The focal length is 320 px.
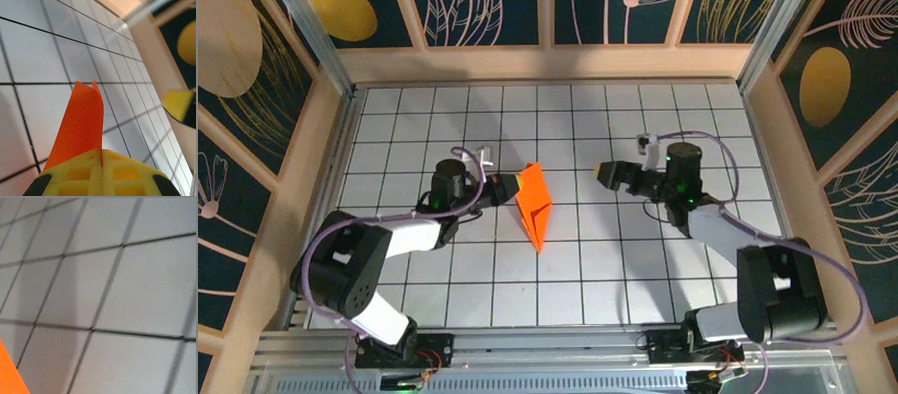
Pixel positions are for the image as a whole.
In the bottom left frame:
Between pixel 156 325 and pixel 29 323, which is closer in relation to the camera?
pixel 156 325

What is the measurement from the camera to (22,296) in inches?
17.33

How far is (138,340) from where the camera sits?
0.909 feet

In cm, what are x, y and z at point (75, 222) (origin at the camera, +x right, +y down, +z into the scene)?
(-3.2, -9.9, 44.4)

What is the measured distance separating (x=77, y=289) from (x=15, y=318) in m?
0.113

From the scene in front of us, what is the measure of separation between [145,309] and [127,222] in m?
0.123

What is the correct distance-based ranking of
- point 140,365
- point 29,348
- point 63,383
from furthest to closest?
point 29,348, point 63,383, point 140,365

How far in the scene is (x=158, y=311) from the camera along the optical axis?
280 millimetres

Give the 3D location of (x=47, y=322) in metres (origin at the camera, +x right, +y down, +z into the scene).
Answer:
(-0.061, 0.032, 0.373)

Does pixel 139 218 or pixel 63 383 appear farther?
pixel 139 218

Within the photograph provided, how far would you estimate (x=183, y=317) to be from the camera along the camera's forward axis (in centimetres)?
26.1

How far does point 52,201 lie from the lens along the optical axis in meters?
0.524

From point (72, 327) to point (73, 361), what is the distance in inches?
1.61

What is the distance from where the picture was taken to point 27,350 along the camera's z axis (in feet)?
1.219

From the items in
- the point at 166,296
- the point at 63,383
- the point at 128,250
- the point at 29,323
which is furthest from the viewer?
the point at 29,323

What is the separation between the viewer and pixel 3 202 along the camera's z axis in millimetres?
683

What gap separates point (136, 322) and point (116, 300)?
3.9 centimetres

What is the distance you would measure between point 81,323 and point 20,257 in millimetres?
220

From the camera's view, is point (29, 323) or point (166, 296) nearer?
point (166, 296)

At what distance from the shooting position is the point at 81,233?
0.420 metres

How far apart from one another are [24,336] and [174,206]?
22.2cm

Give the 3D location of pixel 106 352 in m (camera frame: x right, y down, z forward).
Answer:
(0.007, 0.053, 0.292)

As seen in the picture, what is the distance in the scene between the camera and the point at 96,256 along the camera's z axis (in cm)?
37.6
